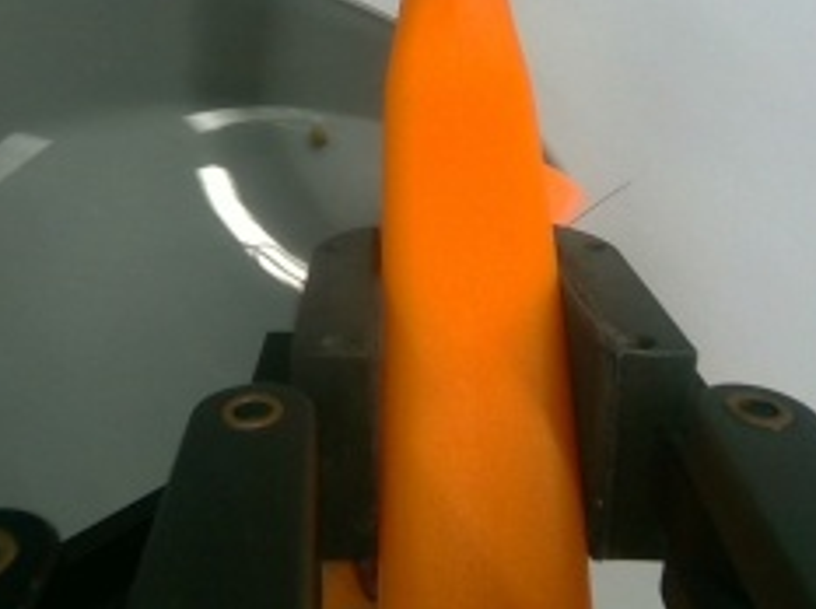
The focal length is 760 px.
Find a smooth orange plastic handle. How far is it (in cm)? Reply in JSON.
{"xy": [481, 603], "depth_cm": 7.2}
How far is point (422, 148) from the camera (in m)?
0.107
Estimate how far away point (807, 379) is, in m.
0.180
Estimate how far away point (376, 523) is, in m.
0.080
